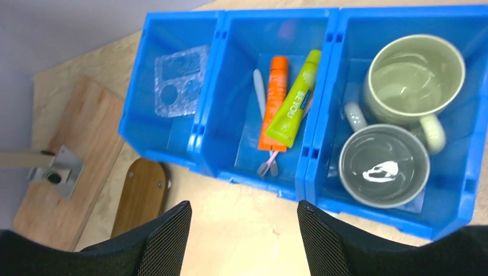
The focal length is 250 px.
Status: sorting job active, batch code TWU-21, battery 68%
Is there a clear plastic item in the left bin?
Yes, a clear plastic item is lying in the left bin.

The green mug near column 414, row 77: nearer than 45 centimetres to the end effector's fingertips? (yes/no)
yes

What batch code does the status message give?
The batch code is TWU-21.

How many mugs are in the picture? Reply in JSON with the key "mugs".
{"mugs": 2}

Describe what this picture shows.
Seen from above, blue bins on a light wooden surface hold a clear plastic item, some tubes and some mugs, with dark gripper fingers at the bottom edge.

